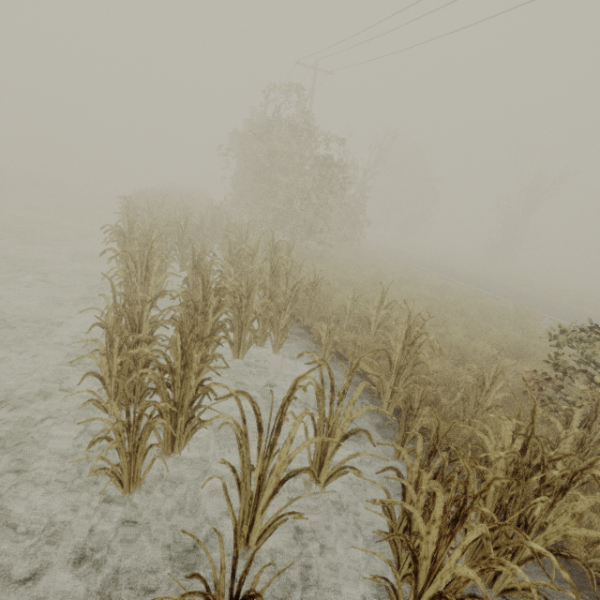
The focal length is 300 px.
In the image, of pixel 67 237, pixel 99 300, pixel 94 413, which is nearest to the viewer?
pixel 94 413

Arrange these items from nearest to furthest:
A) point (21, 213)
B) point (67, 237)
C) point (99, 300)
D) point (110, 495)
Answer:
point (110, 495)
point (99, 300)
point (67, 237)
point (21, 213)

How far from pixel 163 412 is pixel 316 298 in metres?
4.87

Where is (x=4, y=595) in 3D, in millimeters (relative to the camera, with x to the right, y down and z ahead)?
(-2157, 2157, 2188)

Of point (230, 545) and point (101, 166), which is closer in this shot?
point (230, 545)

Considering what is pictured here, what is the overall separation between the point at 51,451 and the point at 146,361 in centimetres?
130

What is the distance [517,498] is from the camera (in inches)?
99.0

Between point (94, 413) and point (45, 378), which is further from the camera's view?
point (45, 378)

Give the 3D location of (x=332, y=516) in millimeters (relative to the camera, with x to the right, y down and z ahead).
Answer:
(347, 2316, 3215)

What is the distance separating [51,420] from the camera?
145 inches

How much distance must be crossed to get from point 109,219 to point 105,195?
13105 millimetres

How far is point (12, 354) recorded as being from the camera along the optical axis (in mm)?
4648

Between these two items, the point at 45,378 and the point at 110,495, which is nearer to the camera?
the point at 110,495

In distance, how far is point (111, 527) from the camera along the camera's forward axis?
8.96 feet

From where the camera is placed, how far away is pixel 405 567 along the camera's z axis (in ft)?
8.50

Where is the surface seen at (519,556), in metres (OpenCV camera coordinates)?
(1.78, 2.07, 2.43)

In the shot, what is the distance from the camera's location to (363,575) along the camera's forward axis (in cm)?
276

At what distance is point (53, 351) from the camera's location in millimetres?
4938

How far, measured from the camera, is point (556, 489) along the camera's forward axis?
6.75 ft

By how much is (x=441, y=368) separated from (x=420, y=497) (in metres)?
4.15

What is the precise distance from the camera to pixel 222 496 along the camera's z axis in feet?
10.5
